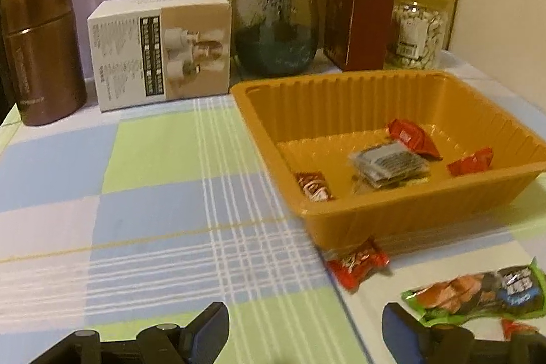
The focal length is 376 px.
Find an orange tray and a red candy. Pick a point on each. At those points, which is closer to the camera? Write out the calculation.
Orange tray: at (422, 222), depth ≈ 29.2 cm
Red candy: at (358, 262), depth ≈ 25.5 cm
Compare the depths: 25.5 < 29.2
Closer to the camera: red candy
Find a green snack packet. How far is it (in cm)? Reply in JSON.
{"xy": [485, 296], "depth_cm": 22.7}
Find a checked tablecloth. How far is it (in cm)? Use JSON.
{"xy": [116, 222], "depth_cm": 28.9}
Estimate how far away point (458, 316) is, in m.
0.229
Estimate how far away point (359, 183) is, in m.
0.328
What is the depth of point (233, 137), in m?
0.403
